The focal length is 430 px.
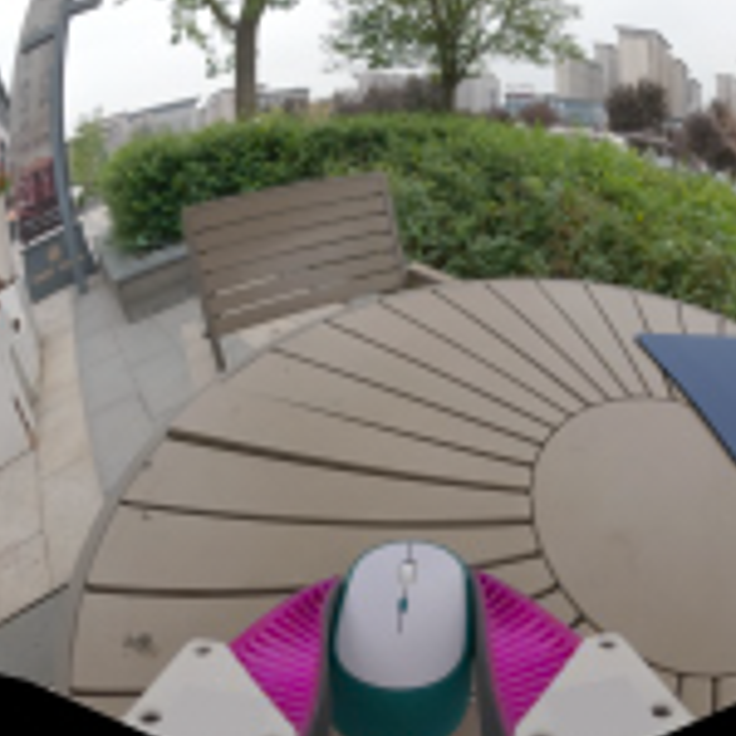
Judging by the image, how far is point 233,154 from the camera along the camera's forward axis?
2.74 meters

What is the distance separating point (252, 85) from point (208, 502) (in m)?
4.82

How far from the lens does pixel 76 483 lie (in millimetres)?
1314

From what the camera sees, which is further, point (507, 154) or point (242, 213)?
point (507, 154)

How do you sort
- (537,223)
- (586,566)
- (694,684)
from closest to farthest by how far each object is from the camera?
(694,684)
(586,566)
(537,223)

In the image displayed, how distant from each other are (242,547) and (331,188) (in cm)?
84.9

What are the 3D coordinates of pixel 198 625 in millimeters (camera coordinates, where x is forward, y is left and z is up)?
(173, 88, -124)

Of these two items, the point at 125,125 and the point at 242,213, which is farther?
the point at 125,125

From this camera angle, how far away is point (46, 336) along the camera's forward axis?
8.768ft

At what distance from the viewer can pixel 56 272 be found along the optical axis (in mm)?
3587

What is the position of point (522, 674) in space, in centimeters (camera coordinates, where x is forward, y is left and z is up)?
(7.6, -3.5, -7.1)

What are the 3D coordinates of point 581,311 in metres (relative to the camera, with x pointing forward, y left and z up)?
(0.445, -0.241, 0.070)

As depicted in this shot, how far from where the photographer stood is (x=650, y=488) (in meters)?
0.22

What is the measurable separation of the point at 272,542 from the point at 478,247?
2064mm

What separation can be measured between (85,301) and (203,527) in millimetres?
3913

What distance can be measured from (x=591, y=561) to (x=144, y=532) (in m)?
0.26

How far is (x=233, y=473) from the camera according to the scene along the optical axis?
10.51 inches

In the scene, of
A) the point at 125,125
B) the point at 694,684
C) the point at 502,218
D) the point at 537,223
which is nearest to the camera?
the point at 694,684

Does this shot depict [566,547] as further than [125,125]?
No

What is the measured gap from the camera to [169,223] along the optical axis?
8.852 ft

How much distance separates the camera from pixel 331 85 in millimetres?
4729

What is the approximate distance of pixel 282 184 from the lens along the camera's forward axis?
120.51 inches

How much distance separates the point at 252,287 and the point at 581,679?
87.3cm
